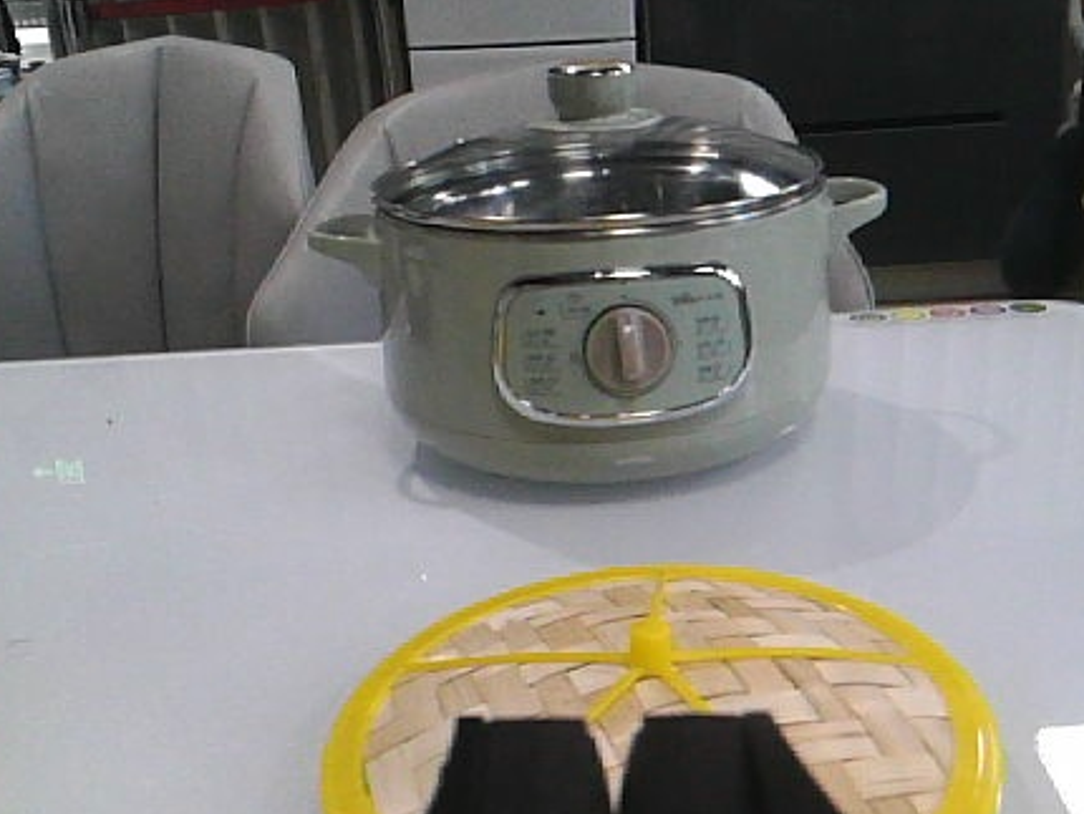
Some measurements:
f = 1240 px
In the real world, how wide is the central knob located at (628, 338)? (Unit: cm)
about 3.9 cm
nearer the camera? the woven bamboo lid located at (888, 722) or the central knob located at (628, 338)
the woven bamboo lid
